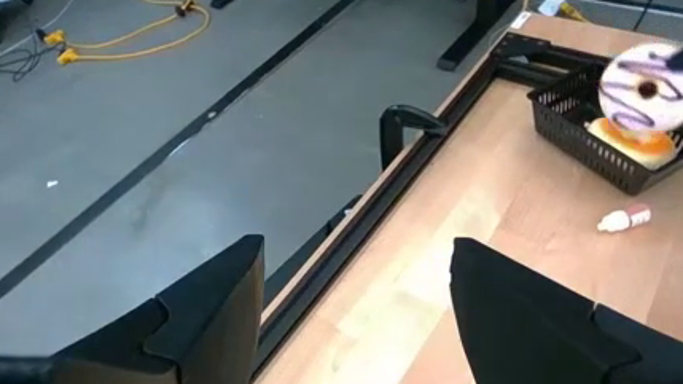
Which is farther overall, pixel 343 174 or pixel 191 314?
pixel 343 174

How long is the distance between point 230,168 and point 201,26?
3.795 feet

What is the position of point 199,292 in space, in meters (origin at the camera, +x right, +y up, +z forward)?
(-0.021, -0.015, 0.076)

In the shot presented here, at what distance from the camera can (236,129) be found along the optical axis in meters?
2.04

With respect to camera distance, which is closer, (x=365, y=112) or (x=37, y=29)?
(x=365, y=112)

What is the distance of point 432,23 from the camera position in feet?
7.99

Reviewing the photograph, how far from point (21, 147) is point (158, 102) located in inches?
23.56

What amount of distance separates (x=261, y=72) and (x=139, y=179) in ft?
2.48

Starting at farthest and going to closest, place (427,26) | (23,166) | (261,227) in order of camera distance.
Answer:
(427,26) > (23,166) > (261,227)

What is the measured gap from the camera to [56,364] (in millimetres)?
35

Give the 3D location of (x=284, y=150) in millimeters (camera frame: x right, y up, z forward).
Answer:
(-217, 156, 1922)

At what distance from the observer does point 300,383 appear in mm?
436

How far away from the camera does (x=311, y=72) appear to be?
2.26 m

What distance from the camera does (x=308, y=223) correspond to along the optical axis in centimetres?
166.2

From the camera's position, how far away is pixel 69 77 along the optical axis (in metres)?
2.44

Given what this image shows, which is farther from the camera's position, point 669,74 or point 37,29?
point 37,29

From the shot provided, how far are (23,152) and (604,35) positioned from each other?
7.095ft

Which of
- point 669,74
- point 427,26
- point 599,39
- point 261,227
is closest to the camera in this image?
point 669,74

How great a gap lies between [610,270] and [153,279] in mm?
1375

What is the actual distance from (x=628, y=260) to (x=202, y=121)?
6.023 feet

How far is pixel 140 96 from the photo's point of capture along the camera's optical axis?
2262 mm

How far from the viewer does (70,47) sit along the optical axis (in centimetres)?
263.3

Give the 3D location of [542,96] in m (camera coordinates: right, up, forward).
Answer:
(0.226, 0.109, 0.593)
